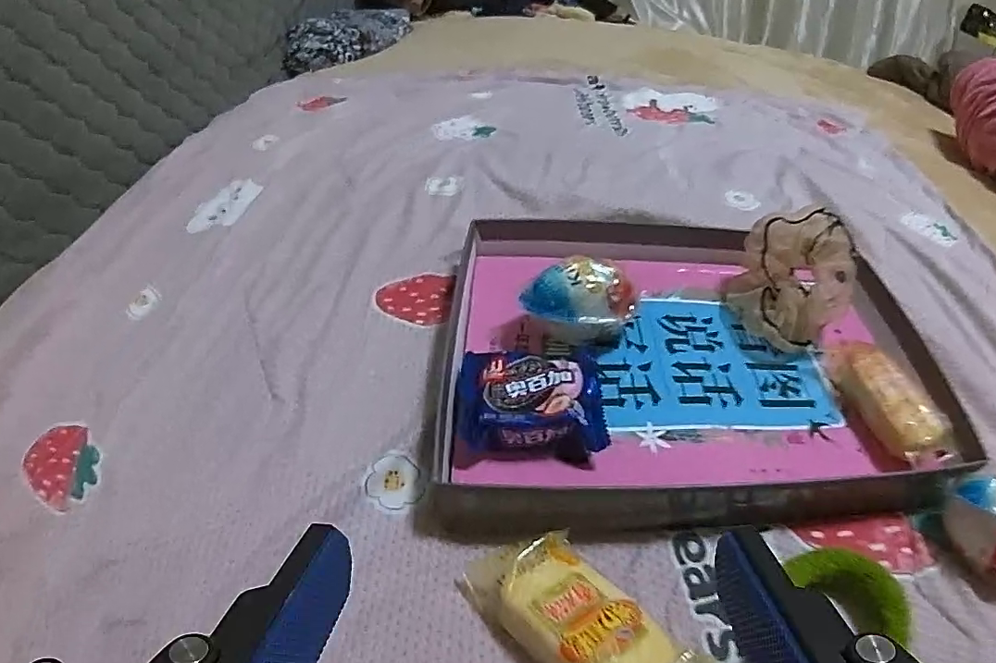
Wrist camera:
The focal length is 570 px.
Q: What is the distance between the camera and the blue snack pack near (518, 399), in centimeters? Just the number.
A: 28.5
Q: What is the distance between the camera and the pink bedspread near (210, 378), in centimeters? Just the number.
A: 30.7
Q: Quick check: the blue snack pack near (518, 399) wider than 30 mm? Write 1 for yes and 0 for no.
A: 1
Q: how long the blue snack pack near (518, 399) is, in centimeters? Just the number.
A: 7.5
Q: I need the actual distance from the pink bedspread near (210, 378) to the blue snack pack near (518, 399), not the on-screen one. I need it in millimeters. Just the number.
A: 191
